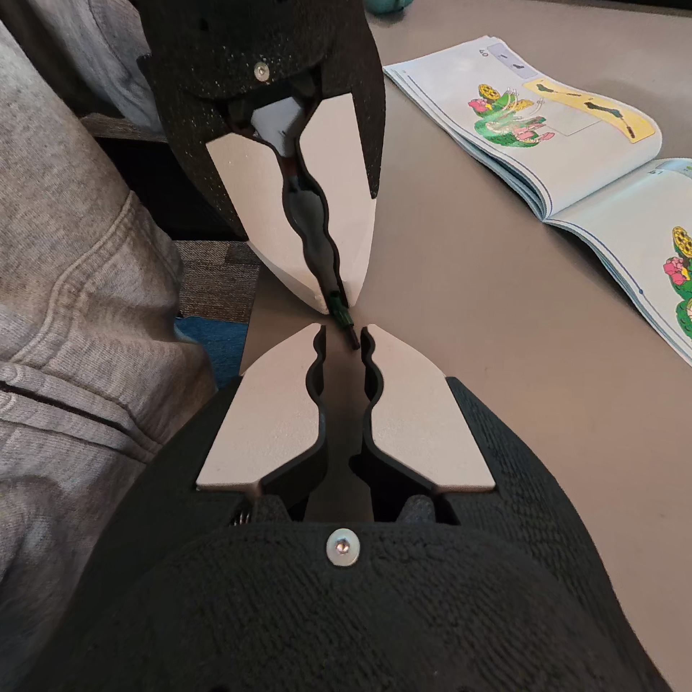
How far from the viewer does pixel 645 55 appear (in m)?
0.291

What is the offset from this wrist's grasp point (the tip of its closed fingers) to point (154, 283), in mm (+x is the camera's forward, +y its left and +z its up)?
(24, 110, 28)

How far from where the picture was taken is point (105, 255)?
13.1 cm

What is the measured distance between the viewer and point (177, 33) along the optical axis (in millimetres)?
105

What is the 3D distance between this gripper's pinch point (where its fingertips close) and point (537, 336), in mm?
118

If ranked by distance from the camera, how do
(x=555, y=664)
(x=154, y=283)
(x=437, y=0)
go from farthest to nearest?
(x=437, y=0)
(x=154, y=283)
(x=555, y=664)

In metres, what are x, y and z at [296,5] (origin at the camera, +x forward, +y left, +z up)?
(0.105, 0.018, 0.123)

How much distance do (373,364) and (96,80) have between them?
0.283m

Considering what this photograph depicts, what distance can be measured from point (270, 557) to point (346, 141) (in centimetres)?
14.6

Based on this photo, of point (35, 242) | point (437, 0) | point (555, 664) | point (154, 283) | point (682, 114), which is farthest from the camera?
point (437, 0)

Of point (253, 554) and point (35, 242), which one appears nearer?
point (253, 554)

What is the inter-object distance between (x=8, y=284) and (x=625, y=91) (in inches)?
18.02

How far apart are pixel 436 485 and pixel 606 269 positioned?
0.216 metres

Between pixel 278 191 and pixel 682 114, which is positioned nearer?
pixel 278 191

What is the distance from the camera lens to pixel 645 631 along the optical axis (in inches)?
4.89

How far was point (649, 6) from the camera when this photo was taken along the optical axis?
327mm

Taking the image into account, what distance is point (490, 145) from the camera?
0.218 meters

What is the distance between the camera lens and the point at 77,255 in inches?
4.66

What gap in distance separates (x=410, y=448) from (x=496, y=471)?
19mm

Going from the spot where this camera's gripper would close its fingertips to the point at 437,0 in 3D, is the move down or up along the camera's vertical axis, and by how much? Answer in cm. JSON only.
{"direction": "up", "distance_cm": 35.8}

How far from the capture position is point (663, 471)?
0.148 metres

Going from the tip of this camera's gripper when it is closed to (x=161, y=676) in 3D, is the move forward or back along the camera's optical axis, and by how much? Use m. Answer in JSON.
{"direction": "back", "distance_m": 0.107}

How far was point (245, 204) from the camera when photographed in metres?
0.132

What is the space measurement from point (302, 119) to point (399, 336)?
0.383 ft

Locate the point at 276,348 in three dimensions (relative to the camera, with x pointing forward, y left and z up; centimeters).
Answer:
(10.8, 2.6, -0.1)

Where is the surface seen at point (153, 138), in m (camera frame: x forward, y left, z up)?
(0.354, 0.235, 0.253)

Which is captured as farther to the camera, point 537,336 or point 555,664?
point 537,336
